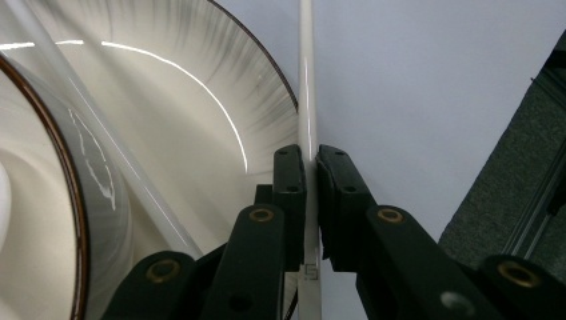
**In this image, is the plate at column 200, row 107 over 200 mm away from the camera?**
nope

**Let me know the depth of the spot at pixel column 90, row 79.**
12.6 cm

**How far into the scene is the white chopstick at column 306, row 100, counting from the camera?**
10.4 cm

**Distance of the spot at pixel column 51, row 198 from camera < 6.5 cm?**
nope

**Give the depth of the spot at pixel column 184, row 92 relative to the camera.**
12.9 cm

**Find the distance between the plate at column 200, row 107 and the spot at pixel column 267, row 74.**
3.5 cm

